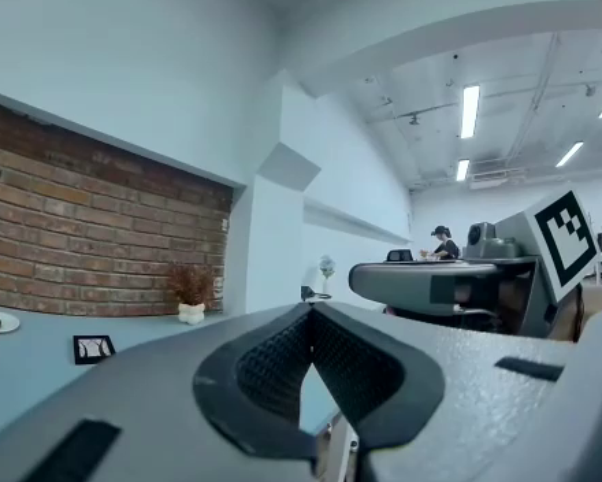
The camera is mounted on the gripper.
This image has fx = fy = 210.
the surface at (225, 203) camera depth - 1.102 m
camera depth of the surface at (290, 167) - 1.120 m
the surface at (435, 271) / the surface at (290, 167) distance - 1.097 m
closest to lens, the surface at (171, 149) or the surface at (335, 259) - the surface at (171, 149)
